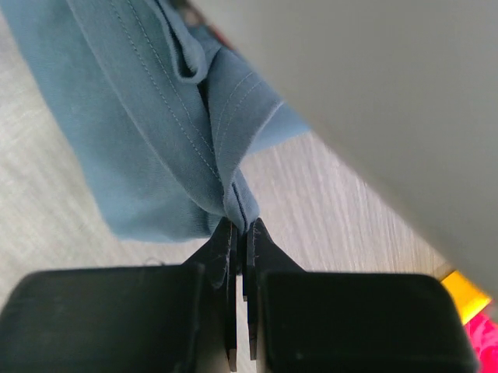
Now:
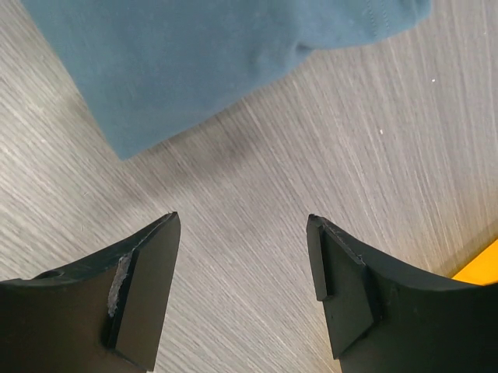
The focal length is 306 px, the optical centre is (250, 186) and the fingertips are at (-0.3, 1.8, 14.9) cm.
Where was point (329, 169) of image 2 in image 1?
[325, 207]
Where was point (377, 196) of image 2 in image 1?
[356, 233]
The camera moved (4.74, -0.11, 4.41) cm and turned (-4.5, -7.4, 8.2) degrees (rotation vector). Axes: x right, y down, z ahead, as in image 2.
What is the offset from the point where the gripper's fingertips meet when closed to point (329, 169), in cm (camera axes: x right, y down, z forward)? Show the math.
In image 1: (325, 207)
Lens distortion: small
Without the rotation = (325, 207) rotated by (4.5, 7.4, -8.2) degrees = (369, 169)
Shift in x = 369 - 329 = 40 px
Pixels from centre = 369 - 250 = 119 px
Depth = (focal length * move right - pixels from centre * move ahead) / shift = (306 * 4.74 - 119 * 4.41) / 40 = (1450.44 - 524.79) / 40 = 925.65 / 40 = 23.1 cm
Right of the camera = (x - centre x) * depth / focal length = (329 - 250) * 23.1 / 306 = 6.0 cm
Down from the camera = (y - centre y) * depth / focal length = (169 - 186) * 23.1 / 306 = -1.3 cm
Offset = (right, down, depth) - fingertips = (6.0, -1.3, 23.1) - (-0.3, 1.8, 14.9) = (6.3, -3.1, 8.2) cm
Between the fingers? no
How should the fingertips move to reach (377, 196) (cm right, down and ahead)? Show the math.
In image 1: (356, 233)
Lens distortion: small
Without the rotation = (356, 233) rotated by (4.5, 7.4, -8.2) degrees = (406, 191)
Shift in x = 406 - 377 = 29 px
Pixels from centre = 406 - 250 = 156 px
Depth = (focal length * move right - pixels from centre * move ahead) / shift = (306 * 4.74 - 156 * 4.41) / 29 = (1450.44 - 687.96) / 29 = 762.48 / 29 = 26.3 cm
Right of the camera = (x - centre x) * depth / focal length = (377 - 250) * 26.3 / 306 = 10.9 cm
Down from the camera = (y - centre y) * depth / focal length = (196 - 186) * 26.3 / 306 = 0.9 cm
Offset = (right, down, depth) - fingertips = (10.9, 0.9, 26.3) - (-0.3, 1.8, 14.9) = (11.2, -0.9, 11.4) cm
Between the fingers? no
